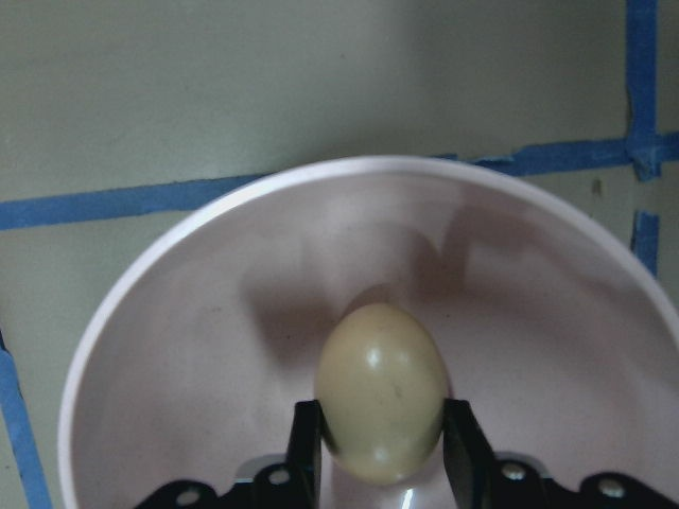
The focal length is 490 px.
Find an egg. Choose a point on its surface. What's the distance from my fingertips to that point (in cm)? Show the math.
Where the fingertips would meet: at (380, 432), depth: about 16.0 cm
Egg: at (380, 375), depth: about 14.6 cm
Ahead = object depth - fingertip depth = 14.6 - 16.0 = -1.4 cm
Right of the fingertips: about -0.1 cm
Down from the fingertips: about -2.2 cm
Total distance = sqrt(ahead^2 + right^2 + down^2) = sqrt((-1.4)^2 + (-0.1)^2 + (-2.2)^2) = 2.6 cm
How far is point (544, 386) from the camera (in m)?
0.156
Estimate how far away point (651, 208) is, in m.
0.167
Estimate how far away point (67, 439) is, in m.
0.112
